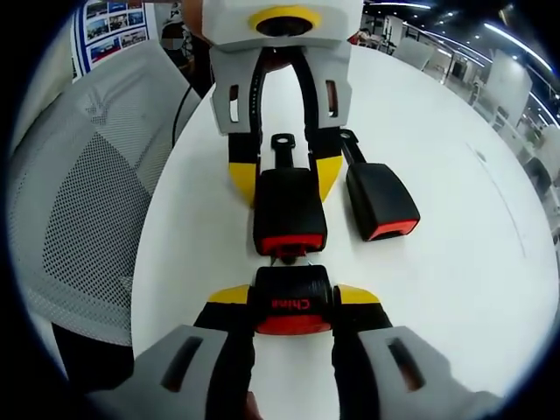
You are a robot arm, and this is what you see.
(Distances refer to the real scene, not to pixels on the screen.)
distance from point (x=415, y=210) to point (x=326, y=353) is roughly 131 mm
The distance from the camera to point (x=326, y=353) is 99 mm.
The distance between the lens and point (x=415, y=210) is 128 mm.
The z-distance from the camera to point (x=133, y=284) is 119 mm.
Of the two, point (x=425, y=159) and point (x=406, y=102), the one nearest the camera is point (x=425, y=159).
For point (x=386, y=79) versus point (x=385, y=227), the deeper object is point (x=386, y=79).
